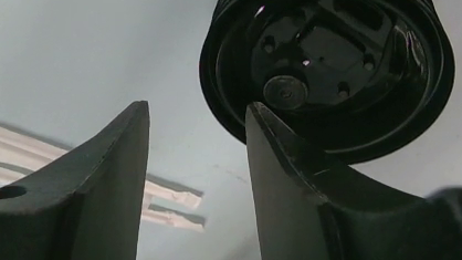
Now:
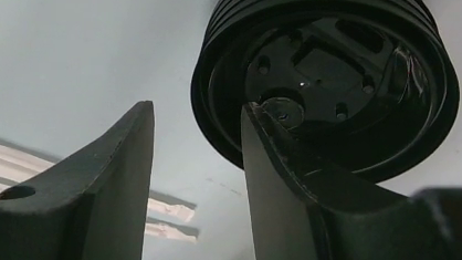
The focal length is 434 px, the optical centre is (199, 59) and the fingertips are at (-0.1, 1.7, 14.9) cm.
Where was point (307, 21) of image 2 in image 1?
out of view
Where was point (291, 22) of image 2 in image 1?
out of view
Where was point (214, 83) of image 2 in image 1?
[221, 61]
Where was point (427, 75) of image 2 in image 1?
[424, 51]
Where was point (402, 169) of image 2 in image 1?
[402, 144]
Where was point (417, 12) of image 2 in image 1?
out of view
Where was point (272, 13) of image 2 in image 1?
out of view
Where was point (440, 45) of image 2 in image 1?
[436, 20]
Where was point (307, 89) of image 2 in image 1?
[310, 67]
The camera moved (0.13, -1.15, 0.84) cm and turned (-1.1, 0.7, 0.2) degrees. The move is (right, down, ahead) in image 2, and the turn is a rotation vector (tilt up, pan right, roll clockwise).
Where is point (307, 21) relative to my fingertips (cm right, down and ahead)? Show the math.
Same point in image 1: out of view, so can't triangulate
Depth by eye ≈ 14.3 cm
Right of the camera = (x - centre x) · depth / focal length = (307 - 199) · 14.3 / 434 = 3.6 cm
Down from the camera = (y - centre y) · depth / focal length = (21 - 59) · 14.3 / 434 = -1.3 cm
Offset = (right, down, depth) - fingertips = (3.6, -1.3, 14.3) - (-0.1, 1.7, 14.9) = (3.7, -3.0, -0.6) cm
Would closing now pinch that exact spot? no
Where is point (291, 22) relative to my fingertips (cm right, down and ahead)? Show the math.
Same point in image 1: out of view, so can't triangulate
Depth by eye ≈ 14.0 cm
Right of the camera = (x - centre x) · depth / focal length = (291 - 199) · 14.0 / 434 = 3.0 cm
Down from the camera = (y - centre y) · depth / focal length = (22 - 59) · 14.0 / 434 = -1.2 cm
Offset = (right, down, depth) - fingertips = (3.0, -1.2, 14.0) - (-0.1, 1.7, 14.9) = (3.1, -2.9, -0.9) cm
Would closing now pinch that exact spot? no
